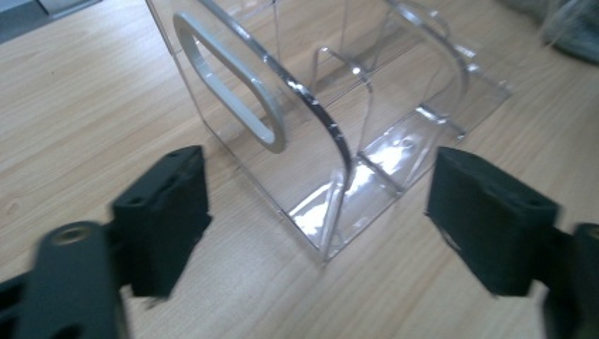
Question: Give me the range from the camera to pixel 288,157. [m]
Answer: 0.249

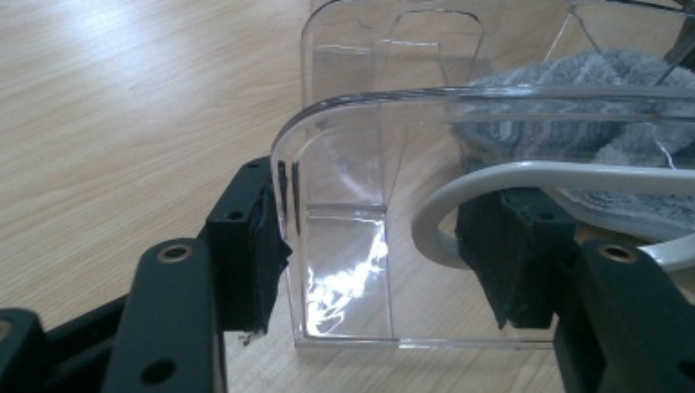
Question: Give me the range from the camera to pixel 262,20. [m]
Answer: 0.342

